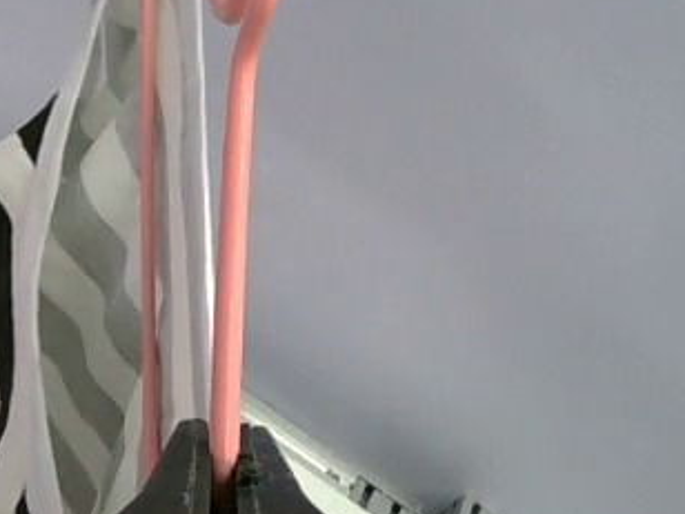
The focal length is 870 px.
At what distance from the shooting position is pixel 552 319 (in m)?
0.705

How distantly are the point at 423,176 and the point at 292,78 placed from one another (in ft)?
0.408

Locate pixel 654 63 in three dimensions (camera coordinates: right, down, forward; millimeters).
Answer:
(200, -123, 597)

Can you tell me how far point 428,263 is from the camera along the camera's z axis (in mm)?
714

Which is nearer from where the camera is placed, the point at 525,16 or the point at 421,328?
the point at 525,16

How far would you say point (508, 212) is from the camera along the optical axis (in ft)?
2.213

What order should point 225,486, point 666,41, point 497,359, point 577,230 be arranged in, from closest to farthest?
point 225,486
point 666,41
point 577,230
point 497,359

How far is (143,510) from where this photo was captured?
3.86 inches

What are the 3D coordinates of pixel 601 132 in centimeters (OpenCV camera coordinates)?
(17.6, -8.4, 62.8)

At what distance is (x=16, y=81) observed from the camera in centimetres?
74.7

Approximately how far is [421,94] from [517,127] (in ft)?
0.236

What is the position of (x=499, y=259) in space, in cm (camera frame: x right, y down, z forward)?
(12.0, 0.3, 69.4)

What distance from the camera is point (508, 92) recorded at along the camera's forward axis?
632 millimetres

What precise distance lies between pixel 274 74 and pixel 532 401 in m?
0.345

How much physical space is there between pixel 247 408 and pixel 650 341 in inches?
13.70

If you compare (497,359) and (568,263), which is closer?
(568,263)

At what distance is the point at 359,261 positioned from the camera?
73.2 centimetres

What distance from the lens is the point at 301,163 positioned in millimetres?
704

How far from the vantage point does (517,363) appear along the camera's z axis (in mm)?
735

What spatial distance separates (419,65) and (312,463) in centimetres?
35.7

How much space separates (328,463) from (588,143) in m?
0.361

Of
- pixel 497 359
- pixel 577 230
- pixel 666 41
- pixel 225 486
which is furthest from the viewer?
pixel 497 359
